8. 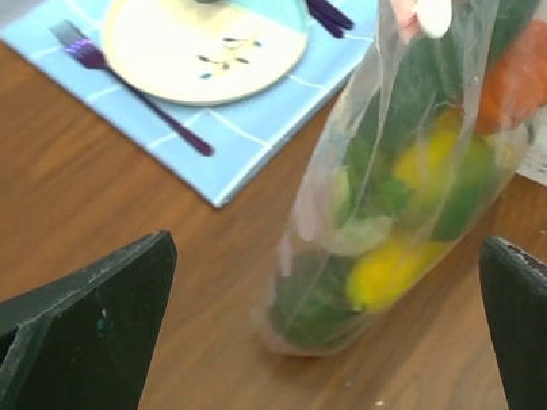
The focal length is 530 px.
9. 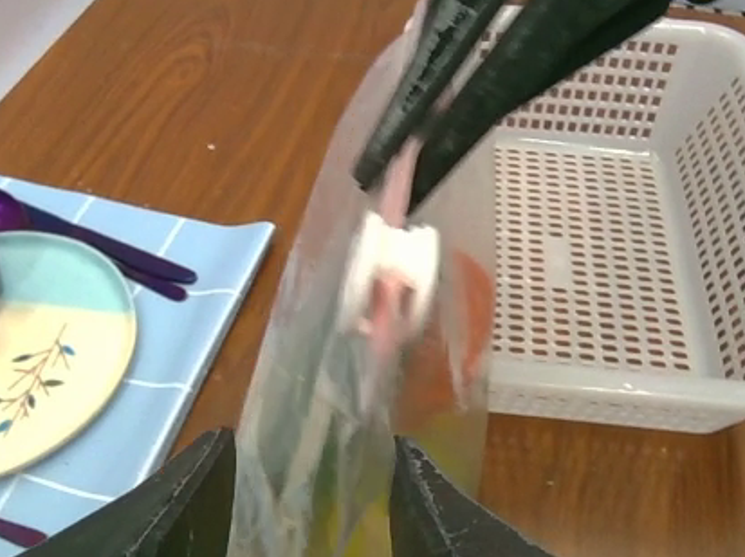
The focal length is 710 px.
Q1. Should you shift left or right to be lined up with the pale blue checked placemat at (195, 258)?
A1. Hmm, left.

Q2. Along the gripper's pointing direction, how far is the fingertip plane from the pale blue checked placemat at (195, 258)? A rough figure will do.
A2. About 32cm along the axis.

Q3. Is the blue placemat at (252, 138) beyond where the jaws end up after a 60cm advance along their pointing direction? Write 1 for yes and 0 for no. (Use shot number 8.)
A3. 0

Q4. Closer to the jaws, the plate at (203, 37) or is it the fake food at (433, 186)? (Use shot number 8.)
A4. The fake food is the nearer one.

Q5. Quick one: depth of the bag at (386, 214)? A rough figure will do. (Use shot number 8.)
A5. Maybe 26cm.

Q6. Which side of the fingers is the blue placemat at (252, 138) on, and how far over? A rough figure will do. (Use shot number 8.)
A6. 8cm to the left or so.

